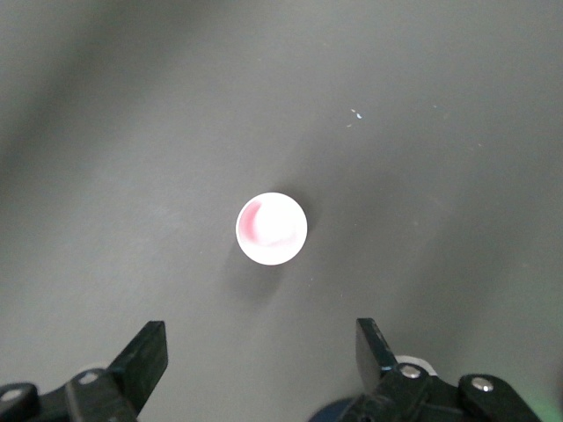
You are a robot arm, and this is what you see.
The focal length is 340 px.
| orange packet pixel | no orange packet visible |
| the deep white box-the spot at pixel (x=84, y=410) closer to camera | not found |
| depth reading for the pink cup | 40.0 centimeters |
